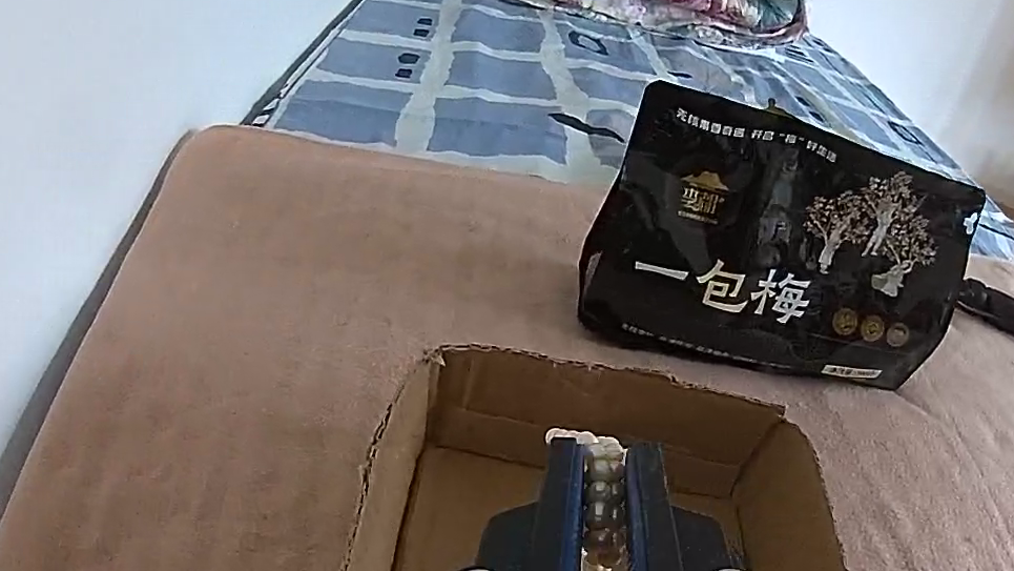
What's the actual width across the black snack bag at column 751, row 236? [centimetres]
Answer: 14.2
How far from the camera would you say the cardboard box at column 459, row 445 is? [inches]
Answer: 11.0
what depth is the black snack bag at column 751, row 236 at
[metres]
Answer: 0.350
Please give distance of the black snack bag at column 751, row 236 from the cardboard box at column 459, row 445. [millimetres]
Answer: 189
